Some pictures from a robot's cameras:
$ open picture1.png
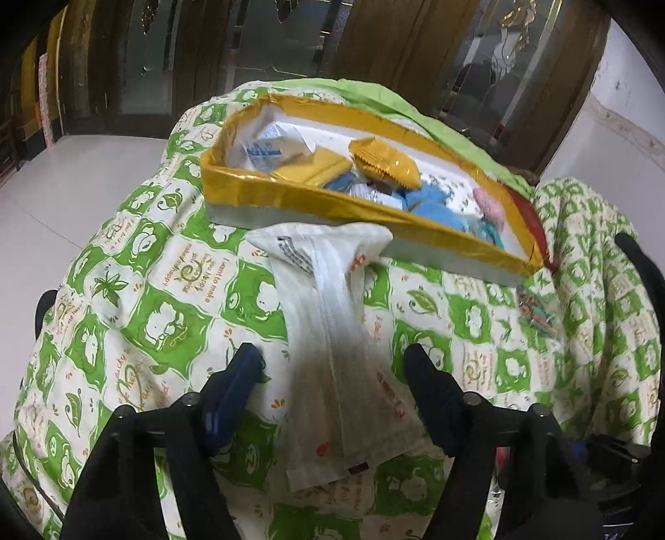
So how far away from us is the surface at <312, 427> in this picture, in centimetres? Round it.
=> 9 cm
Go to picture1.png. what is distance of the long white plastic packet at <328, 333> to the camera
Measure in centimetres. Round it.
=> 9 cm
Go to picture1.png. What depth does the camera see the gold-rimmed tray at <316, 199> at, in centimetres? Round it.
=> 13 cm
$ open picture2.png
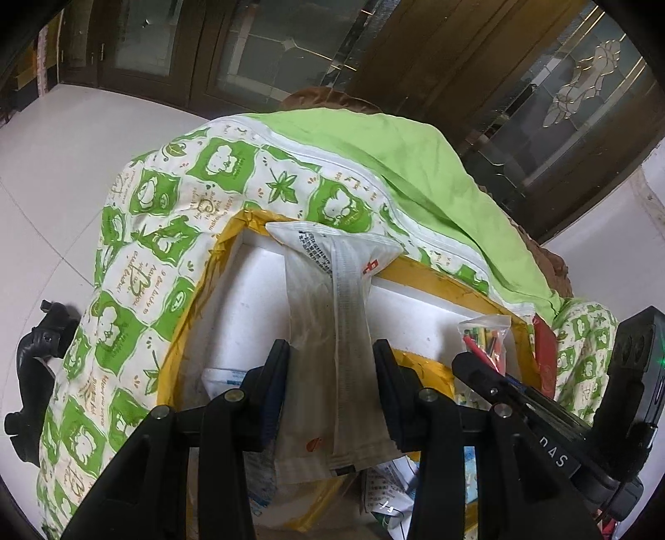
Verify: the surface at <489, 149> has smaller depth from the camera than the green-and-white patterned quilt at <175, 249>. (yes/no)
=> No
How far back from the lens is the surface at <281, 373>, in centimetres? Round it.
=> 10 cm
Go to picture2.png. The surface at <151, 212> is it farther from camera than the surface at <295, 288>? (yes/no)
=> Yes
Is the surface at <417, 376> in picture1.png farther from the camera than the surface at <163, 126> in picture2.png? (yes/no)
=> No
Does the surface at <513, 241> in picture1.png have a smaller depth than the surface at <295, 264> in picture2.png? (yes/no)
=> No
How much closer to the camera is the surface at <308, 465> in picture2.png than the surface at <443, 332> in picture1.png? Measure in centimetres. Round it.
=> 7 cm
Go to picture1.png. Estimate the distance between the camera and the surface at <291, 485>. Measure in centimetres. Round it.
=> 8 cm
